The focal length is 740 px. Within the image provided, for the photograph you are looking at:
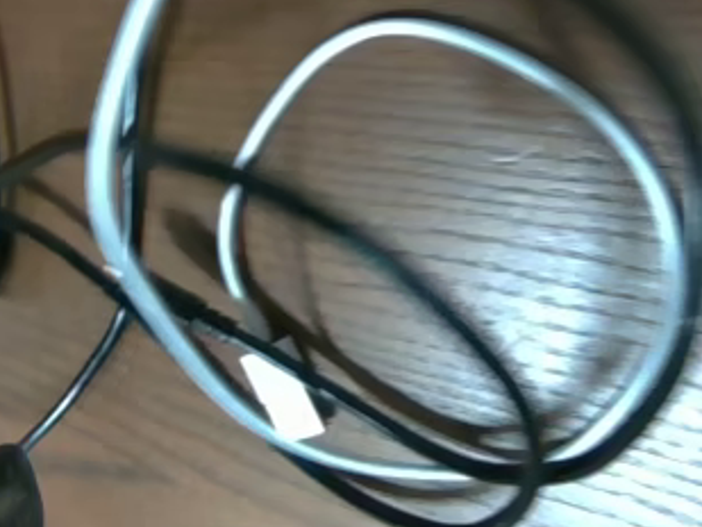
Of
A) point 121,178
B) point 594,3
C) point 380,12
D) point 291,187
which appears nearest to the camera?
point 594,3

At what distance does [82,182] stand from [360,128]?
0.094 meters

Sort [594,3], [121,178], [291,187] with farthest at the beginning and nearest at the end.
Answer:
[121,178], [291,187], [594,3]

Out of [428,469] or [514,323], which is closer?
[514,323]

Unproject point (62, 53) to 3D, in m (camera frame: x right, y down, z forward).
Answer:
(-0.077, -0.056, 0.199)

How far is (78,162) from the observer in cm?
21.0

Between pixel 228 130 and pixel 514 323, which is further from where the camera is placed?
pixel 228 130

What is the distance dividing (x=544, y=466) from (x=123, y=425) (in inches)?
5.48

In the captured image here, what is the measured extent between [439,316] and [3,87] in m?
0.145

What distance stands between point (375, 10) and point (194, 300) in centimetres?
9.5

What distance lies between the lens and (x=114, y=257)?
0.212 metres

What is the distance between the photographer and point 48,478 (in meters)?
0.276

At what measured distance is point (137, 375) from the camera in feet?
0.748

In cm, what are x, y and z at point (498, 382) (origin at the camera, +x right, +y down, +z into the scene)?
(3.3, 2.6, 16.2)

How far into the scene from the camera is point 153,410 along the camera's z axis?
0.230m

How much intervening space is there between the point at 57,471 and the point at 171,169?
140 millimetres

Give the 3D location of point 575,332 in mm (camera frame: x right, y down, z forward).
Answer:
(46, 14, 148)

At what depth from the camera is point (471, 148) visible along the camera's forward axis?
0.147m

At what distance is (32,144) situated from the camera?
0.218 metres

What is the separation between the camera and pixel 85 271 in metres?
0.224

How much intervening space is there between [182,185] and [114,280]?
0.145 ft

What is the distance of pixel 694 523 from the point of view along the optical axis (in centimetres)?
14.8

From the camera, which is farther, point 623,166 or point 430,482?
point 430,482
